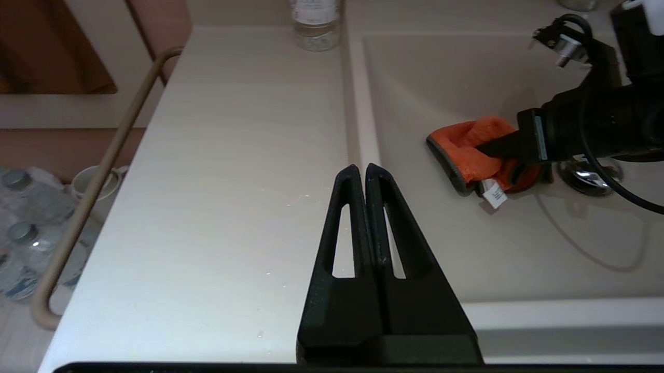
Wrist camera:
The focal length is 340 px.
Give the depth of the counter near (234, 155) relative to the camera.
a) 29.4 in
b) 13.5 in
b)
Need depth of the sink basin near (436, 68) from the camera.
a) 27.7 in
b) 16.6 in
b)
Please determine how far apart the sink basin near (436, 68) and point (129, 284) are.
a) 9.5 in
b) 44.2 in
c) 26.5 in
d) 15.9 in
d)
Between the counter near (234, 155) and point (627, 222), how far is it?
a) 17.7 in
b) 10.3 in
a)
